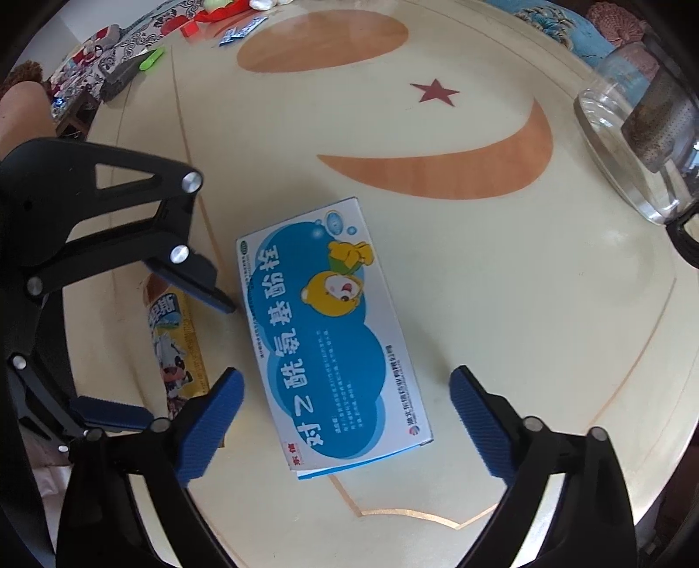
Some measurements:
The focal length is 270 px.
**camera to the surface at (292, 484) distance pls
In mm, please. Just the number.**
113

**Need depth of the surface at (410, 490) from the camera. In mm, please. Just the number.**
106

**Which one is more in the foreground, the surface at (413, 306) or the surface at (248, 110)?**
surface at (413, 306)

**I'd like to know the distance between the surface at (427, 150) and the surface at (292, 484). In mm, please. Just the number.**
203

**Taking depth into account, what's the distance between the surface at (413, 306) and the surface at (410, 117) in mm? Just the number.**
126

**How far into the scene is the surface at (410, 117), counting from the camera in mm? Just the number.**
147

